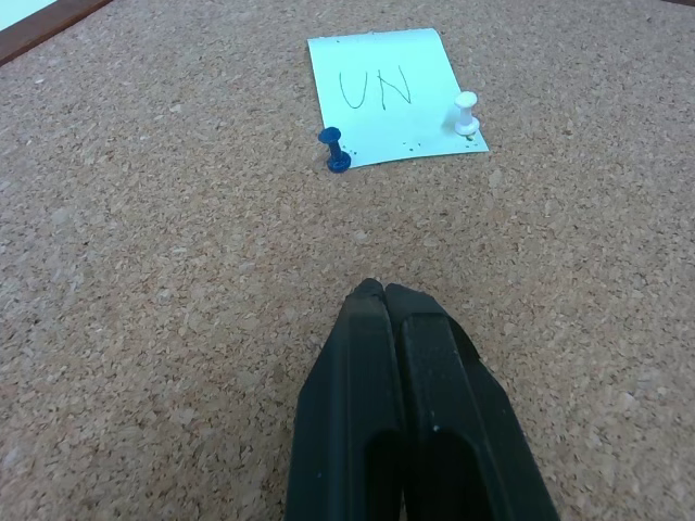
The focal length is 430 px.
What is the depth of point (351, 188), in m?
0.13
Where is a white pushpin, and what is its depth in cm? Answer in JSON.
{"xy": [466, 112], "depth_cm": 13.3}
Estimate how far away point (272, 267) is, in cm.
11.3
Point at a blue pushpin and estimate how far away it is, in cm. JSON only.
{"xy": [338, 153], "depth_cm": 12.9}
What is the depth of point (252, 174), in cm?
13.2
